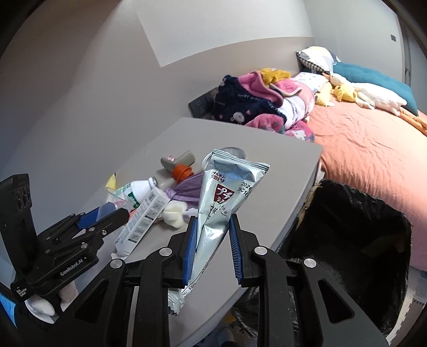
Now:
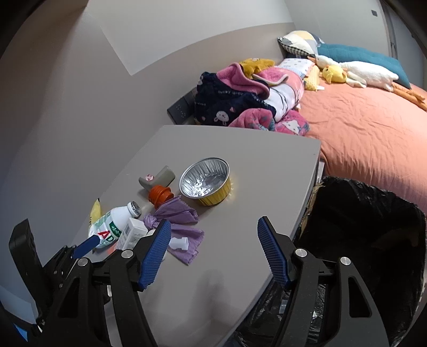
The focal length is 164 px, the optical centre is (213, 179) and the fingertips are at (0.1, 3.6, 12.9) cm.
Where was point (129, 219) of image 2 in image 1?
[154, 189]
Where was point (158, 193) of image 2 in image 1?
[181, 171]
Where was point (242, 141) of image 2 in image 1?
[256, 139]
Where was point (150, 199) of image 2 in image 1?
[173, 175]
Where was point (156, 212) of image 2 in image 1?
[177, 187]
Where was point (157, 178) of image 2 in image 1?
[180, 159]
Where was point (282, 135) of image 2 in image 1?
[290, 139]
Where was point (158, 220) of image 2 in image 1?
[178, 194]
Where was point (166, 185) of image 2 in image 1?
[188, 165]
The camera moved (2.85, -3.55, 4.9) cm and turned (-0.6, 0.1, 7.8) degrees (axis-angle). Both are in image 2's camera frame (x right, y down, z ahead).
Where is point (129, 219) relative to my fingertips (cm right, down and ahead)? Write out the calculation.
In image 1: (154, 189)
Lens distortion: too large to triangulate
Estimated depth ≈ 22.2 cm
Right of the camera ≈ -12.9 cm
Down from the camera ≈ 6.1 cm
Offset = (right, down, depth) - fingertips = (-12.9, 6.1, 22.2) - (0.1, 3.6, 12.9) = (-13.0, 2.5, 9.3) cm
Between the fingers? no
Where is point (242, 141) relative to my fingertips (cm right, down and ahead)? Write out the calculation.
In image 1: (256, 139)
Lens distortion: small
Without the rotation = (256, 139) rotated by (0.6, -0.1, -7.8) degrees = (250, 132)
Shift in y = 132 - 141 = -9 px, too small to triangulate
Estimated depth ≈ 32.2 cm
Right of the camera ≈ 5.8 cm
Down from the camera ≈ -7.8 cm
Offset = (right, down, depth) - fingertips = (5.8, -7.8, 32.2) - (0.1, 3.6, 12.9) = (5.7, -11.4, 19.3) cm
Between the fingers? no
